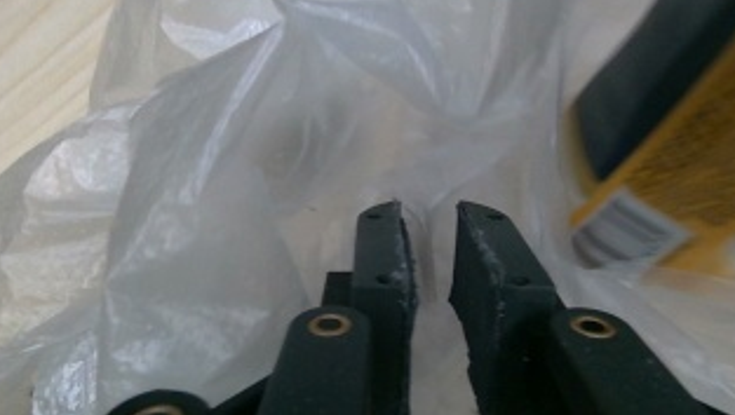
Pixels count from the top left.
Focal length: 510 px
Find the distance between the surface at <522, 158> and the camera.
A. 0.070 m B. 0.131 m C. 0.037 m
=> B
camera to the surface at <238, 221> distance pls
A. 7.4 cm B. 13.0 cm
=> B
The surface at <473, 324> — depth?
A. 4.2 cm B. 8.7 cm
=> B
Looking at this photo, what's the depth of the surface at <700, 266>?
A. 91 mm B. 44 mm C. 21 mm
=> A
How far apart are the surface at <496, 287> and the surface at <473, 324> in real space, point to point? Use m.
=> 0.013 m
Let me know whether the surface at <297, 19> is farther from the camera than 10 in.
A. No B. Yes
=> A
